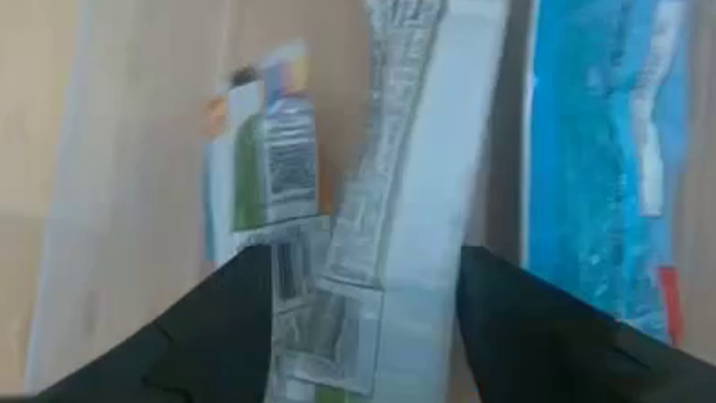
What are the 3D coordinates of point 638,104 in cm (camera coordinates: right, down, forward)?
(5.8, -2.0, 12.5)

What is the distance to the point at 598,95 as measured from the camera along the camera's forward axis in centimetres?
12.5

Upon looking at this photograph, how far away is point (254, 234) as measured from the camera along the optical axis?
12.4 centimetres

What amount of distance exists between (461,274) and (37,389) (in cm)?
11.8

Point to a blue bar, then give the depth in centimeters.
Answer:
[607,126], 12.5 centimeters

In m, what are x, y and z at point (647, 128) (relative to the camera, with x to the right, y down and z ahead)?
(0.060, -0.015, 0.126)

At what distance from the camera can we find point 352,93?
150mm

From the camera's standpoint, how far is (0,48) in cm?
15.9

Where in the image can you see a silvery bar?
(396,126)

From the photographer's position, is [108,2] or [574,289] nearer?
[574,289]

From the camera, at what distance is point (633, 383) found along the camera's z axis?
6.3 cm

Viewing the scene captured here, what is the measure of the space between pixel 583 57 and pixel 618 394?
0.270 feet

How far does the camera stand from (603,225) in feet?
0.409

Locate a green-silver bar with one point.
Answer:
(270, 172)

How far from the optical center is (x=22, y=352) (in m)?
0.153

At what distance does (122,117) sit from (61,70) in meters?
0.024

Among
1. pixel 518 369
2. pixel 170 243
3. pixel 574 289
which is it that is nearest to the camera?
pixel 518 369

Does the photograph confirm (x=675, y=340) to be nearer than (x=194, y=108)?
Yes

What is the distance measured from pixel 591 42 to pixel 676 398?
8.6 cm

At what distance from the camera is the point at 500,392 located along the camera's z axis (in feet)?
0.300
